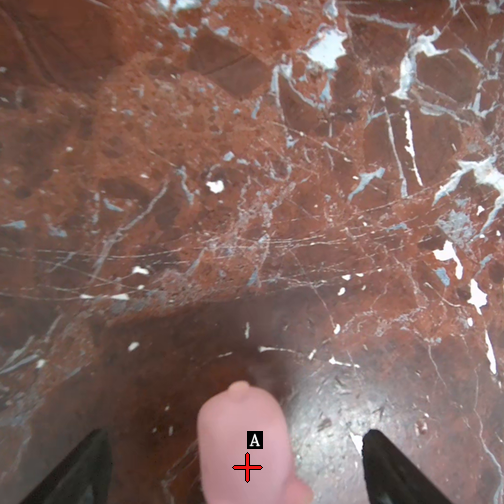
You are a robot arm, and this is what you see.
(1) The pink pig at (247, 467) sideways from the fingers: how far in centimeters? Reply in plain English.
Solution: To line the gripper up with the pink pig at (247, 467), it needs to move 0.3 centimetres right.
